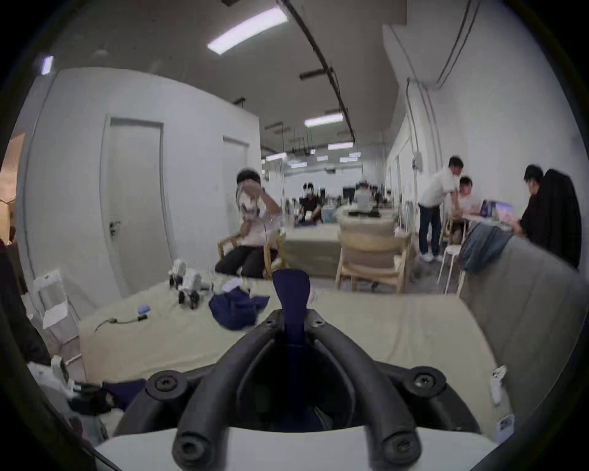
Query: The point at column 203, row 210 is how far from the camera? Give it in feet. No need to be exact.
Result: 8 ft.
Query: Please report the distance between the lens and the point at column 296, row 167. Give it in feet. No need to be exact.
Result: Maybe 27 ft.
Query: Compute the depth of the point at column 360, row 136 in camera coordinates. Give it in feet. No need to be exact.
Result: Maybe 23 ft.
